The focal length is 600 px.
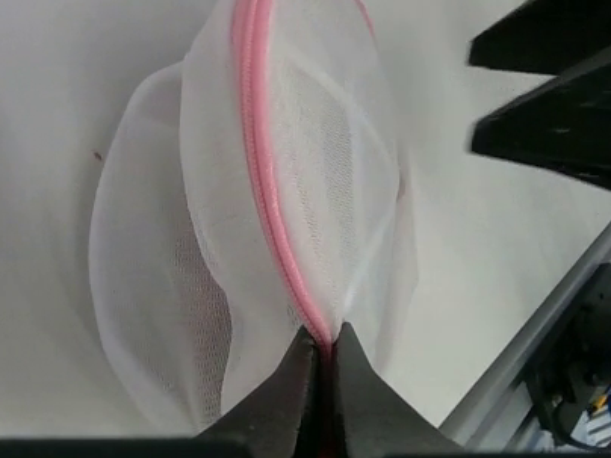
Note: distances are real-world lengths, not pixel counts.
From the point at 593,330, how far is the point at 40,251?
406 millimetres

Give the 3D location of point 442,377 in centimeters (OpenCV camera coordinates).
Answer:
(8.3, 9.0, 35.2)

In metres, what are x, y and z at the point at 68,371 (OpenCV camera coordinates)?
(-0.082, 0.049, 0.206)

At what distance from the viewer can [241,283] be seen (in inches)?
5.73

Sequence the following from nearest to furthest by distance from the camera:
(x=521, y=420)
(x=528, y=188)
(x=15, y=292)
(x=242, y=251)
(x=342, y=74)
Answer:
1. (x=242, y=251)
2. (x=342, y=74)
3. (x=15, y=292)
4. (x=521, y=420)
5. (x=528, y=188)

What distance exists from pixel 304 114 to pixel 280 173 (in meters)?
0.025

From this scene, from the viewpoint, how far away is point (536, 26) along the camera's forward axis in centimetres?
25.8

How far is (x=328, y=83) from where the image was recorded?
16.8 centimetres

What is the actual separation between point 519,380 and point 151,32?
1.079ft

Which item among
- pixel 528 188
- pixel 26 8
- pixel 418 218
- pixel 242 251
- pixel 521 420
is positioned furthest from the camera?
pixel 528 188

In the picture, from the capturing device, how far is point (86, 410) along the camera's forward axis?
20.8cm

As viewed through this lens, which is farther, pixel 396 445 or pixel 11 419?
pixel 11 419

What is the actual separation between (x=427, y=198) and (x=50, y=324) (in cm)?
23.9

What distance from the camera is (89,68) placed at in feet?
0.761

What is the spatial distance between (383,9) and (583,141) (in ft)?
0.684

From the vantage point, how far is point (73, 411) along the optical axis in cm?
20.4

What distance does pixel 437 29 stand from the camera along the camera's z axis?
413 mm

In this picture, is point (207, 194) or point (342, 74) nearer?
point (207, 194)

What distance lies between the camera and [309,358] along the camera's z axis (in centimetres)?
11.6

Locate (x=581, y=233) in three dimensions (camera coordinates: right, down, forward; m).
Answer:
(0.253, 0.004, 0.533)

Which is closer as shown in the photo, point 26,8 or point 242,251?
point 242,251

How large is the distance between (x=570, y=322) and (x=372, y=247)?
358mm

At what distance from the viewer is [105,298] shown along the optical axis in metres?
0.216
